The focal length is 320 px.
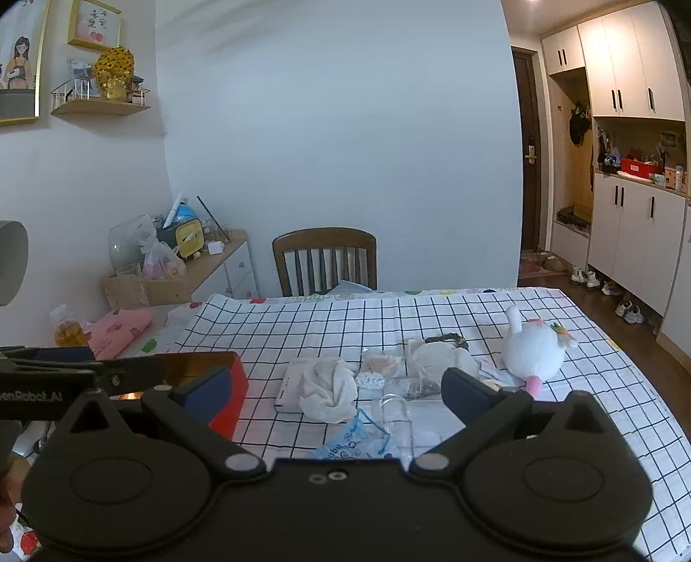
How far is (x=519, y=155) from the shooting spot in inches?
46.81

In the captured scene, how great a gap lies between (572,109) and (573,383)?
10.512ft

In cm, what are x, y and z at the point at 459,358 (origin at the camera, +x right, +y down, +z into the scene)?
(17.6, 9.3, 44.3)

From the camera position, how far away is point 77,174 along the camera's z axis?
0.72 metres

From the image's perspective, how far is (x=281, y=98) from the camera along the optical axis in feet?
3.77

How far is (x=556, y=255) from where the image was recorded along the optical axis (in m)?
2.62

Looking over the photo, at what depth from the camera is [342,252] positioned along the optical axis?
1331 mm

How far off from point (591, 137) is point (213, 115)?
3.02 metres

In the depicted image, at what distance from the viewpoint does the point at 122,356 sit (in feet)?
2.00

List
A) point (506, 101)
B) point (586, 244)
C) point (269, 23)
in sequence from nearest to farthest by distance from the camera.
point (269, 23), point (506, 101), point (586, 244)

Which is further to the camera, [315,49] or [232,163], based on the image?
[232,163]

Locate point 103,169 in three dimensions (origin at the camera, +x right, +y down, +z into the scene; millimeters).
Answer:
(-834, -442, 843)

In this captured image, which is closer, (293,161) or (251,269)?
(293,161)

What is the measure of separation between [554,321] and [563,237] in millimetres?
2597

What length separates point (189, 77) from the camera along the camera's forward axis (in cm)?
109.3

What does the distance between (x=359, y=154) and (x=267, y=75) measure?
535mm

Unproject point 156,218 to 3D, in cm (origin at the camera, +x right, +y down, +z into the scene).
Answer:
(-76.7, -32.0, 116.3)

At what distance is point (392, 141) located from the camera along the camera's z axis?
3.978 feet

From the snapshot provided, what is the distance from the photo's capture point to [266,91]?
1136mm

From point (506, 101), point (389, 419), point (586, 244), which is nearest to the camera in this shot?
point (389, 419)

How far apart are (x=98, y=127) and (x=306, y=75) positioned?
847mm

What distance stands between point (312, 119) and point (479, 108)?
722 millimetres

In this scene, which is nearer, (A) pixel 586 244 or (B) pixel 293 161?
(B) pixel 293 161
